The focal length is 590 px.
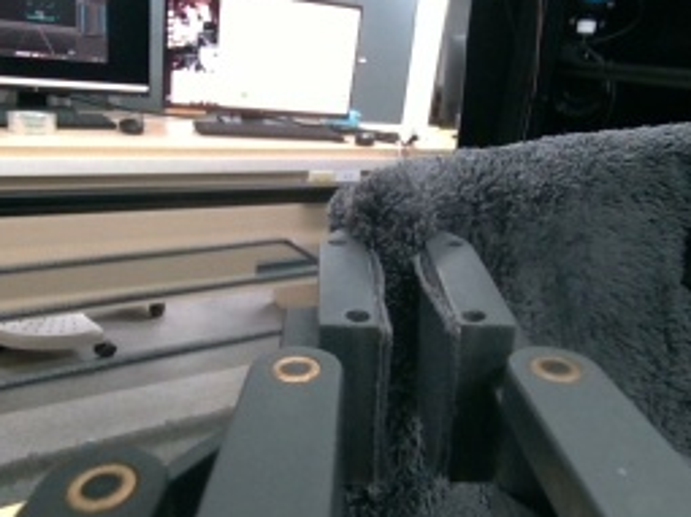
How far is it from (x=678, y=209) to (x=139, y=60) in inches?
69.89

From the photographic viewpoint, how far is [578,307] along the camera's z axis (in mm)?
157

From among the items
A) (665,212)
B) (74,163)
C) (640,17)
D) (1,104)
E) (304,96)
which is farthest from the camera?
(304,96)

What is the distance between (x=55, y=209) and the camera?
3.297 feet

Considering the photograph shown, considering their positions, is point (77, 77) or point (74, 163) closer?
point (74, 163)

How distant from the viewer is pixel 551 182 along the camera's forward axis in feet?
0.452

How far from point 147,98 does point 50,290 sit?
0.703 m

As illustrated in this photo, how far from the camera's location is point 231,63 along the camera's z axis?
1.785 meters

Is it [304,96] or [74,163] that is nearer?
[74,163]

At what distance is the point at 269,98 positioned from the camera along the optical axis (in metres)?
1.872

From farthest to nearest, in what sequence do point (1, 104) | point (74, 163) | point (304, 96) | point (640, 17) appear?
1. point (304, 96)
2. point (1, 104)
3. point (640, 17)
4. point (74, 163)

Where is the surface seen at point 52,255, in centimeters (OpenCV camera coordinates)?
(-68.7, -0.6, 136.0)

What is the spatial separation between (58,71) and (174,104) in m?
0.330

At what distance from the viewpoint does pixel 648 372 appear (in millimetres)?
170

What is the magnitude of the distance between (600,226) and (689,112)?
1406 mm

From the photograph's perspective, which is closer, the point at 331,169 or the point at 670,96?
the point at 670,96

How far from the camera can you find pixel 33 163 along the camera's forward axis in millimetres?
1214

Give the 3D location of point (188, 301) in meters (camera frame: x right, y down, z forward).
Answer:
(-0.617, 0.169, 2.296)

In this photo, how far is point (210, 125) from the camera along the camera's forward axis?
167.7 cm

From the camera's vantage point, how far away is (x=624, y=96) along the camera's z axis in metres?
1.458

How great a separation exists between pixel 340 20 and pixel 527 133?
2.419ft

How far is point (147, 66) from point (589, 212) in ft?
5.846

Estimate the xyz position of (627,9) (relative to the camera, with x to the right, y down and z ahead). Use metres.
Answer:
(0.691, -0.613, 1.437)
